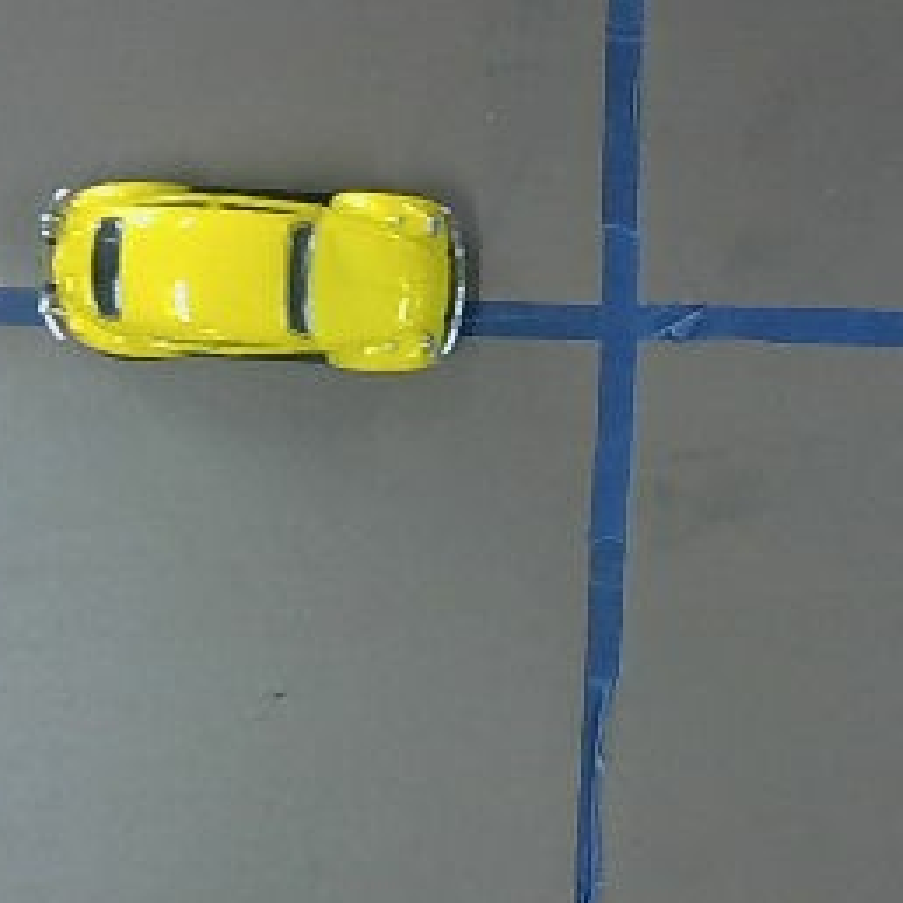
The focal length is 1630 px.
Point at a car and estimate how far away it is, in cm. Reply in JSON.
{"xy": [344, 281], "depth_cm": 41.9}
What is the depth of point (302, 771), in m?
0.472
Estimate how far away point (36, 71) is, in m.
0.448
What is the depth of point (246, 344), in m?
0.427
